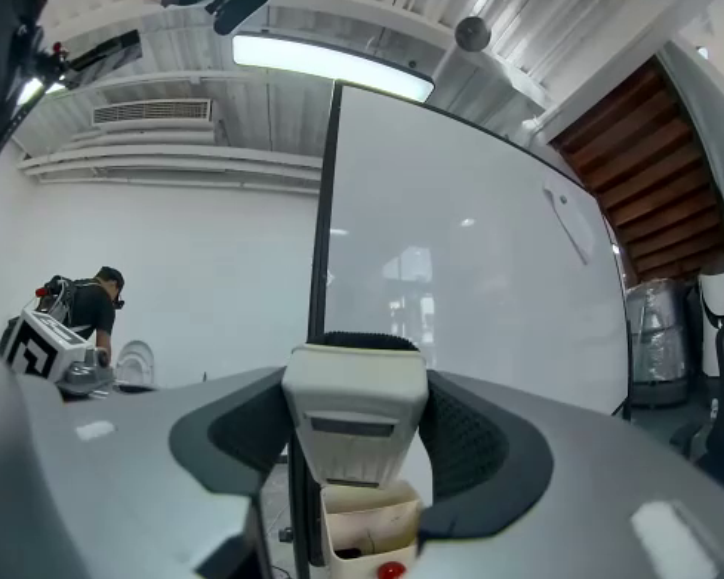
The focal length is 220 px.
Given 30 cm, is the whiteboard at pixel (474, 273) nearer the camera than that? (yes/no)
no

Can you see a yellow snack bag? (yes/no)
no

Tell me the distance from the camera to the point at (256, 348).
The depth is 182.8 cm.

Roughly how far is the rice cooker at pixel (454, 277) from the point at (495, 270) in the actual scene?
I can't spot any rice cooker.

